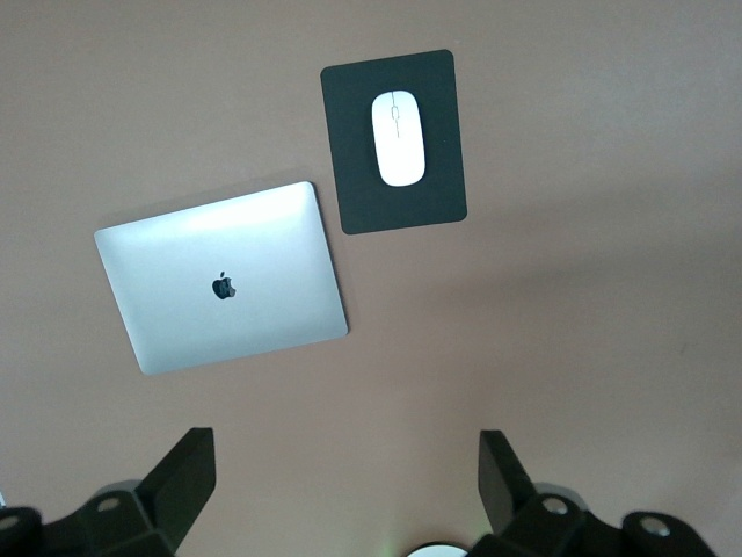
the mouse grip opening:
5.9cm
the mouse real-world length:
11.4cm
depth reading for the mouse:
54.1cm
